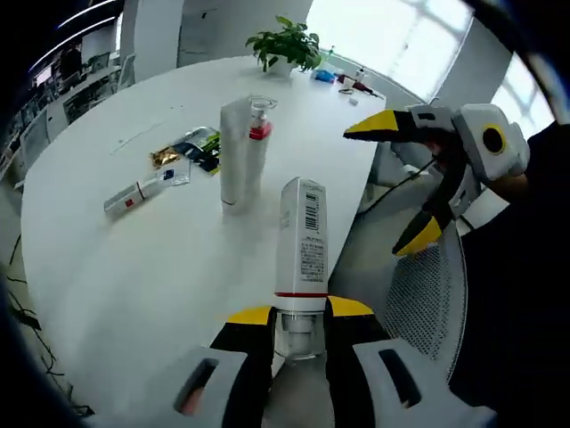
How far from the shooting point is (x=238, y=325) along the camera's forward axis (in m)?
0.080

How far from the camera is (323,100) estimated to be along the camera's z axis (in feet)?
2.378

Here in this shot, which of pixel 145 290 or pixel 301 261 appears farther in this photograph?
pixel 145 290

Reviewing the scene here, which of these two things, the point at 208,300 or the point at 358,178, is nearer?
the point at 208,300

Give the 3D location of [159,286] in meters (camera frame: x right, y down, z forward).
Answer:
(-0.183, 0.104, 0.207)

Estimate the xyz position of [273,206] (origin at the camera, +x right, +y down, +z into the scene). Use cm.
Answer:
(-2.6, -1.2, 33.0)

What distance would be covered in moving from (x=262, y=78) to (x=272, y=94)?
222mm

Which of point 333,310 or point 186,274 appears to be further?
point 186,274

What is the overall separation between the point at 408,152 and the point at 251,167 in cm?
142.4

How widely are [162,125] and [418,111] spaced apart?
0.561 m

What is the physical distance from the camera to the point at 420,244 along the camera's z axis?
13.1cm

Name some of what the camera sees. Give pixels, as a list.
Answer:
- white table (116, 276)

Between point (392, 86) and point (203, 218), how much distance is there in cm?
237.5

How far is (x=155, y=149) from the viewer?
1.117 ft

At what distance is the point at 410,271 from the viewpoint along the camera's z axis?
0.680 ft

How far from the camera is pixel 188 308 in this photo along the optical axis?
0.204 metres

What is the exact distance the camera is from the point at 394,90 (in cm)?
158.2

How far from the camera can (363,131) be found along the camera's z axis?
13.0 centimetres
